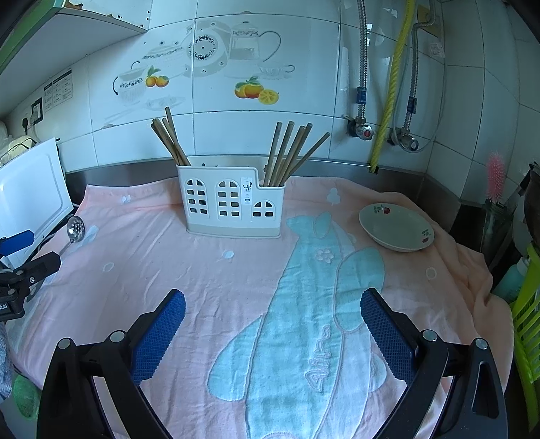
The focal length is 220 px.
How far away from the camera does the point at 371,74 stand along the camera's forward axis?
39.5 cm

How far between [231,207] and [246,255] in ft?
0.294

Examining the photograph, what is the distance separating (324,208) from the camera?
525mm

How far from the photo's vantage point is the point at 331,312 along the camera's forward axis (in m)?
0.279

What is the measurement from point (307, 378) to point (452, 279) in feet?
1.053

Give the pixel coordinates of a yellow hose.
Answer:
[392,85]

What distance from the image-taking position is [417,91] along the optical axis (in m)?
0.403

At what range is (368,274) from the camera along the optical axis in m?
0.341

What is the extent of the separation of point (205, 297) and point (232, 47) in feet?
1.643

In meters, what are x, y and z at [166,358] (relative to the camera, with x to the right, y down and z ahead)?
(-0.127, 0.167, 0.203)

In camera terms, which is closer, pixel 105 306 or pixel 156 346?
pixel 156 346

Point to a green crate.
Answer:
(535,322)

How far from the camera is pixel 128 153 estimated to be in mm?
483

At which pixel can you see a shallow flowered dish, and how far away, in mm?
(396, 228), 447 mm

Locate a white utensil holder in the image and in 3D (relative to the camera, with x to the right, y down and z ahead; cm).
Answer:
(231, 203), at (-6.7, -2.8, 38.1)

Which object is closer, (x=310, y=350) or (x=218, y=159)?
(x=310, y=350)

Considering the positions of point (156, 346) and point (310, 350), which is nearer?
point (156, 346)

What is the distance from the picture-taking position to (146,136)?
46.5cm

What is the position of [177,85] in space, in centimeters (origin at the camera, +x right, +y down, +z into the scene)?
(-21.4, -31.5, 40.5)

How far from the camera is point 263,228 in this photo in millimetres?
410

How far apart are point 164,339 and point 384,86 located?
601 millimetres

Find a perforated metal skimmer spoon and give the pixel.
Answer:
(75, 228)

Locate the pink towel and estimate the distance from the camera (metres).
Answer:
(187, 272), 0.330 metres
